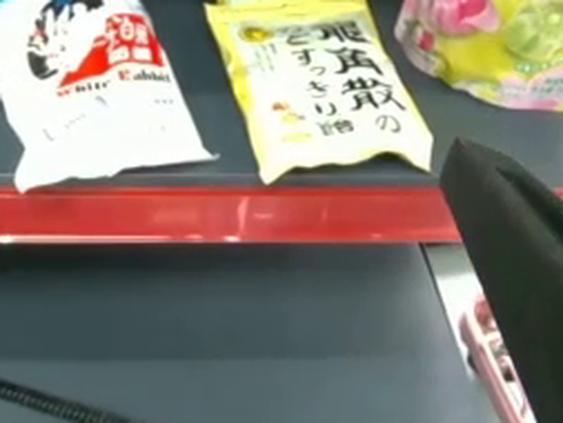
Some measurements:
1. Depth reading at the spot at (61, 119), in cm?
44.9 cm.
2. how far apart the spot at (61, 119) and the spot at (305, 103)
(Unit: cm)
17.1 cm.
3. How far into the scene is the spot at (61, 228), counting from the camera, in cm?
46.3 cm.
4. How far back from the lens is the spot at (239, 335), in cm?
84.0 cm.
